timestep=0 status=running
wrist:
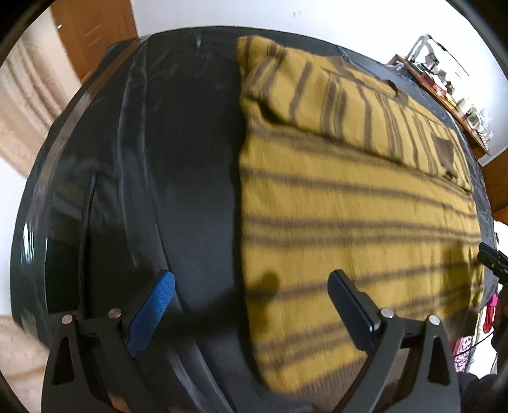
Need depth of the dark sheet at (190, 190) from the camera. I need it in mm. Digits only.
165

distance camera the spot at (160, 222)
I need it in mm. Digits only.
154

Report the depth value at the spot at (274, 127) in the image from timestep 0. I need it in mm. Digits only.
177

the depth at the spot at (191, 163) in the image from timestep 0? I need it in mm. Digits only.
173

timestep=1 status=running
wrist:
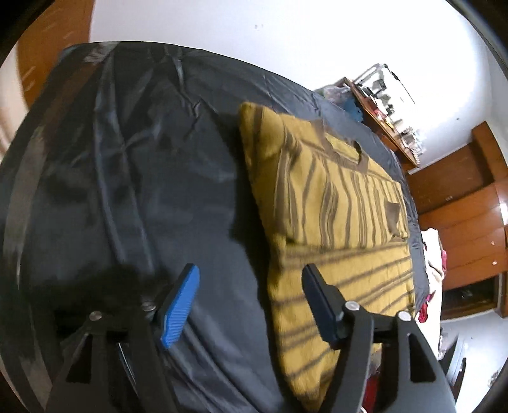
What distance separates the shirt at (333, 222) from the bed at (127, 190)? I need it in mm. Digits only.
255

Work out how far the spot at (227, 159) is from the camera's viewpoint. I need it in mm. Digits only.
226

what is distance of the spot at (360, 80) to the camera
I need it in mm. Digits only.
1274

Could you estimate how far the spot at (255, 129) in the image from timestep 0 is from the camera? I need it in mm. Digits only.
172

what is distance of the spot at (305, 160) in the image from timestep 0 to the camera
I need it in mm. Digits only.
174

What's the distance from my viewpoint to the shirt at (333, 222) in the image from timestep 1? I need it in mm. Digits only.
254

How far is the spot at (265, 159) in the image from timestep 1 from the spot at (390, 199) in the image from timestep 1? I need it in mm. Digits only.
403

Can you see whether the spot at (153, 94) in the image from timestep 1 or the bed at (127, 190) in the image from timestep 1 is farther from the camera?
spot at (153, 94) in the image from timestep 1

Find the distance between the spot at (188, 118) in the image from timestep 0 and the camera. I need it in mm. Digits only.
189

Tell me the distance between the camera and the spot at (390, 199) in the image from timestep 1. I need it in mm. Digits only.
412

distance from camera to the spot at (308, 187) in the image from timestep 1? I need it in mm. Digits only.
235

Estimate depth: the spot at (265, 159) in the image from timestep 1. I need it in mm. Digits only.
212

